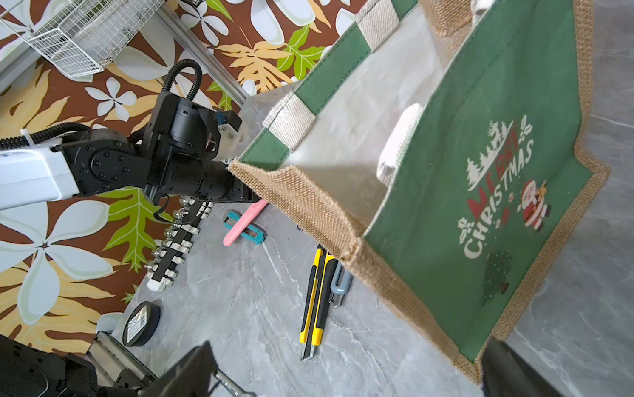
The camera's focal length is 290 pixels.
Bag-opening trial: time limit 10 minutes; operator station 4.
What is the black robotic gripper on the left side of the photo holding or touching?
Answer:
The edge of a green bag with burlap trim.
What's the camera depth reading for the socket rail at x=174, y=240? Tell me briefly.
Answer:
The socket rail at x=174, y=240 sits about 71.3 centimetres away.
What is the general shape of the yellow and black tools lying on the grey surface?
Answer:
They are long, narrow and straight.
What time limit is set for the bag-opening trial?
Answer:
10 minutes
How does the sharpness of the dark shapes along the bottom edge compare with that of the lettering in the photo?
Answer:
The dark shapes along the bottom edge appear blurred, whereas the lettering is reasonably sharp.
